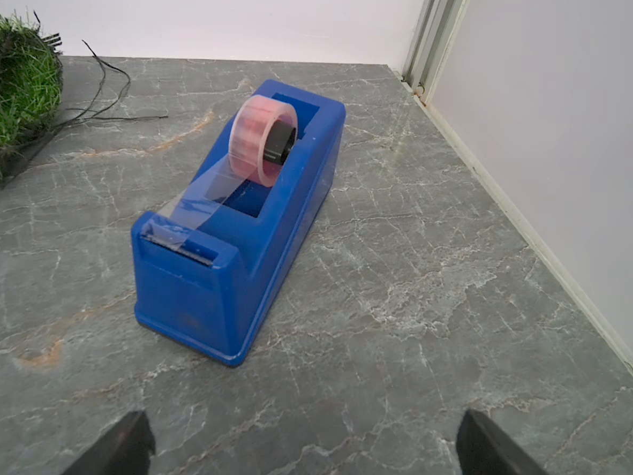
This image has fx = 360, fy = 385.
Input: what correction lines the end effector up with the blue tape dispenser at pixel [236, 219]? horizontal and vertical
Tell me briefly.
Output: Move 3.2 cm to the left and 1.5 cm up.
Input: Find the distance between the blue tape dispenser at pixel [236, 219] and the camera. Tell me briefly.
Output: That's 17.4 cm.
